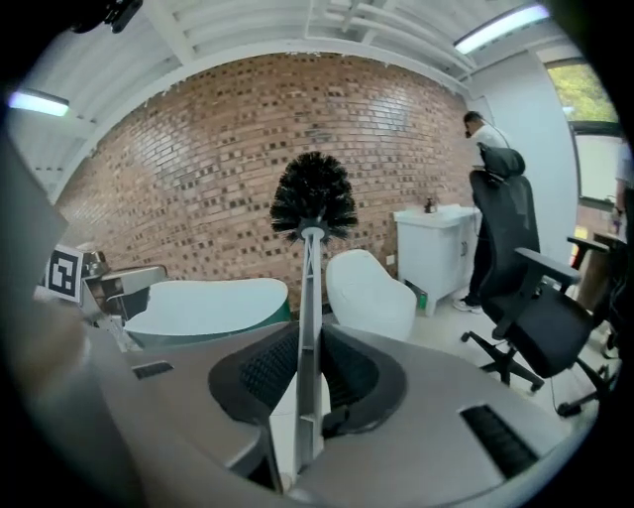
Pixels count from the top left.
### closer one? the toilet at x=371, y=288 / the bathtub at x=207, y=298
The toilet.

